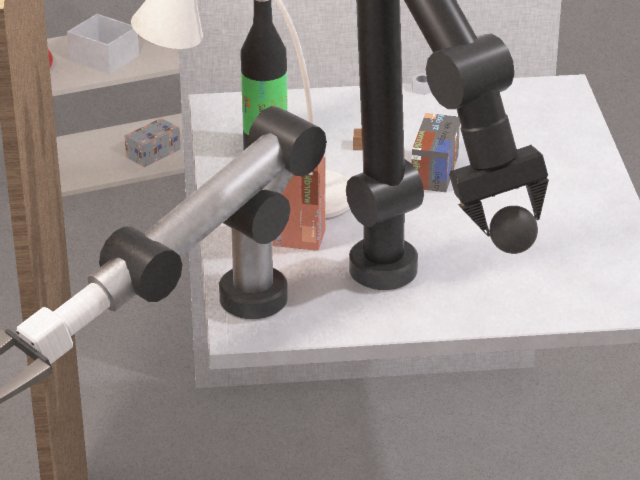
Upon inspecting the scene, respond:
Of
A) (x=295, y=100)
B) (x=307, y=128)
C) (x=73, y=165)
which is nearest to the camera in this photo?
(x=307, y=128)

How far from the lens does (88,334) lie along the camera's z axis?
4268 millimetres

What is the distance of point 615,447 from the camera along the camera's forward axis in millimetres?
3940

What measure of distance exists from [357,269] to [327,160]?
1.195ft

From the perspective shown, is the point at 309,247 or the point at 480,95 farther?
the point at 309,247

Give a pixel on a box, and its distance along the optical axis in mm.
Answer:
[436, 150], 3085 mm

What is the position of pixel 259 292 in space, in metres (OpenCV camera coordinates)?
(-0.090, 0.078, 2.832)

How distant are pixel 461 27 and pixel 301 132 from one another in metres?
0.32

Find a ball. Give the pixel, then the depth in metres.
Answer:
(513,229), 2.578 metres

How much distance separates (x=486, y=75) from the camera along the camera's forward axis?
8.219 feet

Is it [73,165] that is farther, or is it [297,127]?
[73,165]

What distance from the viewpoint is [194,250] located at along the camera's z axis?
12.817ft

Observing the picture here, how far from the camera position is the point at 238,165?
2708 mm

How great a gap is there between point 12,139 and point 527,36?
1456 millimetres

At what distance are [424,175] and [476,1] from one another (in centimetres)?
65.3

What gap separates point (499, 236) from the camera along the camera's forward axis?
8.488 ft

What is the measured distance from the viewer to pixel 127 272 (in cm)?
258.4

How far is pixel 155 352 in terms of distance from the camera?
165.84 inches

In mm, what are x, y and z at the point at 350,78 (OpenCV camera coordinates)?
(59, -315, 3717)
